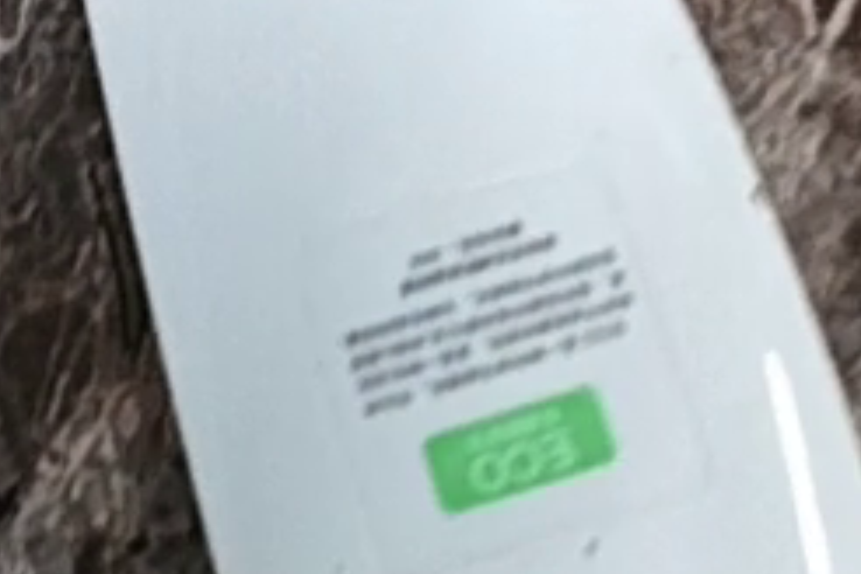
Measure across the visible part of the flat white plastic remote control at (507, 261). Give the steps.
Actual size ≈ 5.4 cm
Edge pixels: (161, 360), (760, 189)
Size in the image = sqrt((760 - 161)^2 + (360 - 189)^2) = 623 px
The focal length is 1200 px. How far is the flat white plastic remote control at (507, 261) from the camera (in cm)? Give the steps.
Distance = focal length * actual size / size in the image = 1200 * 5.4 / 623 = 10.4 cm
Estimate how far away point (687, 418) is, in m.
0.095
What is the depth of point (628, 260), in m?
0.098
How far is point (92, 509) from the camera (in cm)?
11.8
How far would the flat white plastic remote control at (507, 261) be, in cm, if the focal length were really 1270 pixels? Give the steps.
Distance = focal length * actual size / size in the image = 1270 * 5.4 / 623 = 11.0 cm
